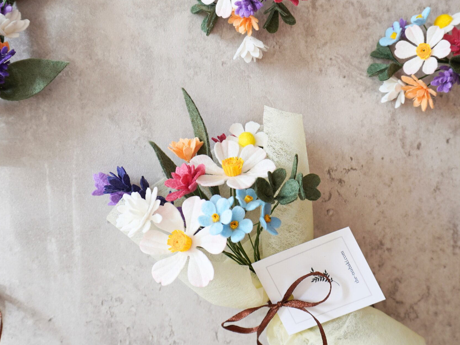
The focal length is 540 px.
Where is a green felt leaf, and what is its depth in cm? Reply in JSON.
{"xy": [29, 77], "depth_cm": 31.3}
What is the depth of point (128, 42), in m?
0.33
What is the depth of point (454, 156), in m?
0.35
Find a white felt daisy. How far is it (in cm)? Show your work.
Location: (181, 244)
Edge pixels: (183, 201), (190, 284)
Apparent size = √((190 - 183)² + (284 - 201)²) = 83 px
Real size ≈ 4.0 cm
Distance from the camera = focal length · real size / apparent size = 540 · 4.0 / 83 = 26.0 cm
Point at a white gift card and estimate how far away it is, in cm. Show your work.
Location: (316, 287)
Edge pixels: (262, 284), (373, 274)
Apparent size = √((373 - 262)² + (284 - 274)²) = 111 px
Real size ≈ 6.1 cm
Distance from the camera = focal length · real size / apparent size = 540 · 6.1 / 111 = 29.7 cm
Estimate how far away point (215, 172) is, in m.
0.27
